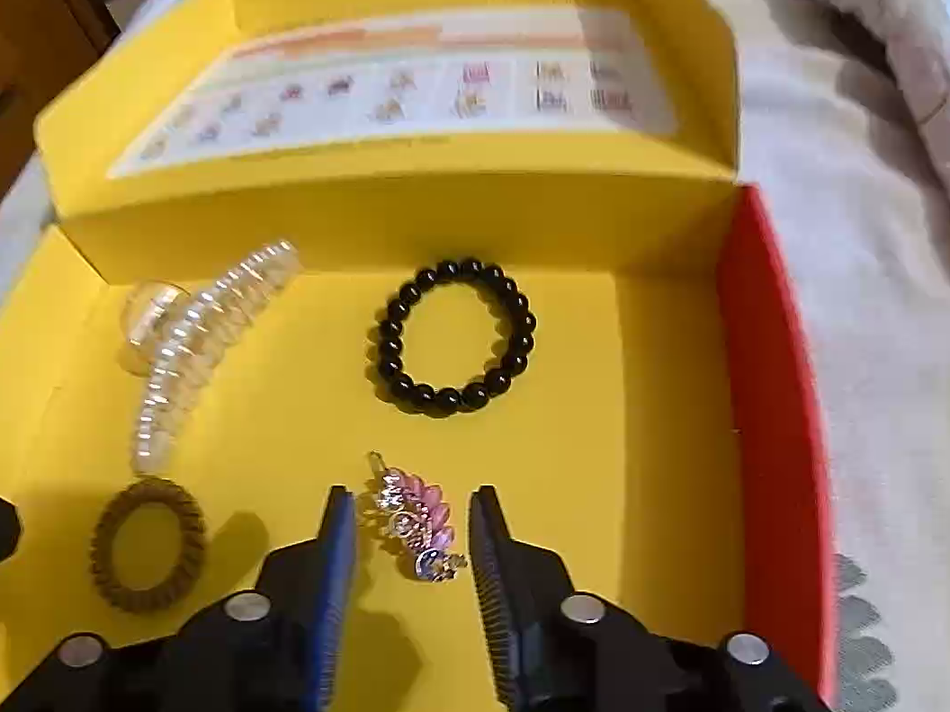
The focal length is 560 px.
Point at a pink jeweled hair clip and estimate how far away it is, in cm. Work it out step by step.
Position in the image: (416, 511)
Endpoints: (384, 526), (446, 503)
Size in the image = √((446 − 384)² + (526 − 503)²) = 66 px
True size ≈ 2.1 cm
Distance = focal length × true size / size in the image = 560 × 2.1 / 66 = 17.8 cm
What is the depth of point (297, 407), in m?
0.214
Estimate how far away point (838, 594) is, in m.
0.135
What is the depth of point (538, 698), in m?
0.064
